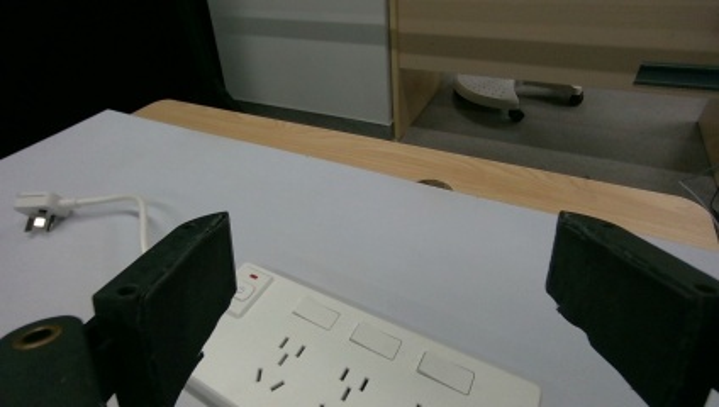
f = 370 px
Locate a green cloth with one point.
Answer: not in the image
How far away does the point at column 697, row 379 sit from the point where this was shot?
Answer: approx. 5.9 centimeters
The power strip at column 356, row 356 is how far from the camera?
Answer: approx. 21.7 centimeters
Find the distance between the plug and the camera.
Answer: approx. 35.9 centimeters
